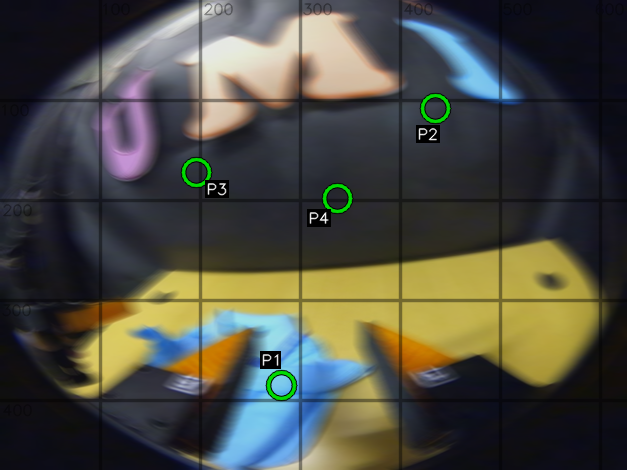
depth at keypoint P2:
22.3 cm
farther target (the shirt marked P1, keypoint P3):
keypoint P3
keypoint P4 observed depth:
32.2 cm
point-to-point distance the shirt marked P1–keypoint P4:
30.0 cm
